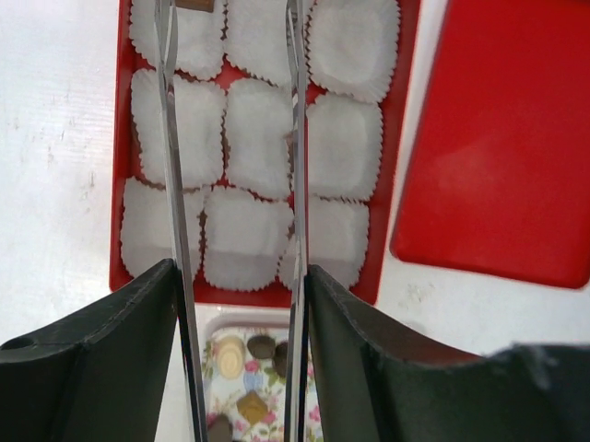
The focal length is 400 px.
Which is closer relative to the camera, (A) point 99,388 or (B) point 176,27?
(A) point 99,388

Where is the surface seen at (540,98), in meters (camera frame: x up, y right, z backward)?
(0.106, 0.213, -0.369)

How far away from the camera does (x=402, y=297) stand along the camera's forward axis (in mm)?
381

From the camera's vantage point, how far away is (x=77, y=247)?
12.51 inches

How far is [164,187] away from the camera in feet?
1.002

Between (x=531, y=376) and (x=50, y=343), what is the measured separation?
0.241 ft

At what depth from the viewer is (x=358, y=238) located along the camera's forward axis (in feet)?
1.143

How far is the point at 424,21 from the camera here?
1.114 feet

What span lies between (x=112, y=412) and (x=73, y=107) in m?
0.292

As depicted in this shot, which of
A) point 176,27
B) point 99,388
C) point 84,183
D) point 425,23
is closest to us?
point 99,388

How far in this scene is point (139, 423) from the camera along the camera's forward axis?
96mm

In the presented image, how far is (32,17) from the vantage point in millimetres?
284

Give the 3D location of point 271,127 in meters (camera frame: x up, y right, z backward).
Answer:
(0.073, -0.019, -0.311)

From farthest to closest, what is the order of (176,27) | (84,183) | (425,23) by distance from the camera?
(425,23), (84,183), (176,27)

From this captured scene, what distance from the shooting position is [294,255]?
0.328 metres

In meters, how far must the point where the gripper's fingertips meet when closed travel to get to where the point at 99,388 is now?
0.080

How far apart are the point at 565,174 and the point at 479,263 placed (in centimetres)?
11.1

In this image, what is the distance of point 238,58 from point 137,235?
156mm

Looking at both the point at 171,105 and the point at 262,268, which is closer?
the point at 171,105

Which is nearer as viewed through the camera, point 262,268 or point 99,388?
point 99,388

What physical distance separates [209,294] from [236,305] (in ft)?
0.080

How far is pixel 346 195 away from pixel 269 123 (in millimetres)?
87

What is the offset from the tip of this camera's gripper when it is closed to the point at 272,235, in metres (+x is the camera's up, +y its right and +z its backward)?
(0.007, 0.001, -0.175)

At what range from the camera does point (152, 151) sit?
296mm

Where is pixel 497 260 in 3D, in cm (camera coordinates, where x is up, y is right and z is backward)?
(-3.7, 18.7, -38.9)

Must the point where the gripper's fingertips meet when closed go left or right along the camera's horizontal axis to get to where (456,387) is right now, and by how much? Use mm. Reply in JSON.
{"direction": "right", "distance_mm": 37}

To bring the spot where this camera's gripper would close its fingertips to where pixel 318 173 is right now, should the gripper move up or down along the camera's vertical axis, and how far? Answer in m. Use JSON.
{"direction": "up", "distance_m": 0.057}
